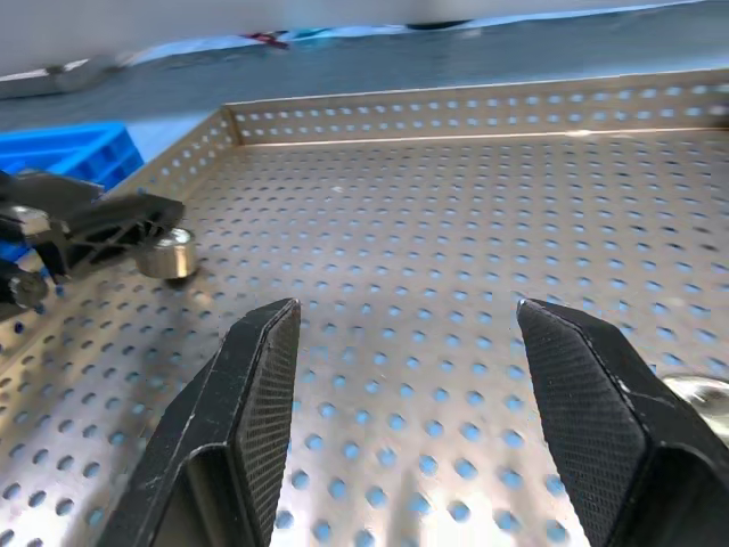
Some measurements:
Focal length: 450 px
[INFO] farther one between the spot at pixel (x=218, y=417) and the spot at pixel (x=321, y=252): The spot at pixel (x=321, y=252).
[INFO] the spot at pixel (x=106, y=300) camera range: 27.2cm.
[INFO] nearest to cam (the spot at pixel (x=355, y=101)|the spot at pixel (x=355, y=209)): The spot at pixel (x=355, y=209).
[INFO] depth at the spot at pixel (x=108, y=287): 28.1cm.
